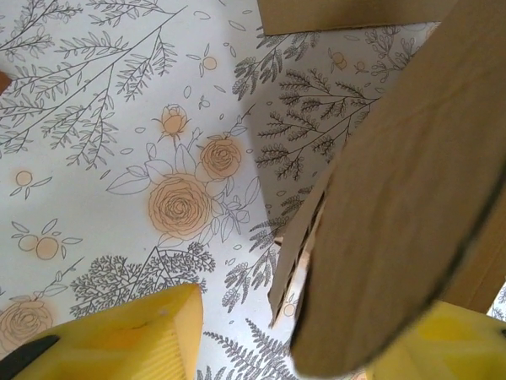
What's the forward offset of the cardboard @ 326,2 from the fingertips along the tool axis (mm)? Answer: roughly 214 mm
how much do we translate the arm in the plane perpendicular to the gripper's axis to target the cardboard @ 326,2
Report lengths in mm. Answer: 39 mm to the right, 84 mm up
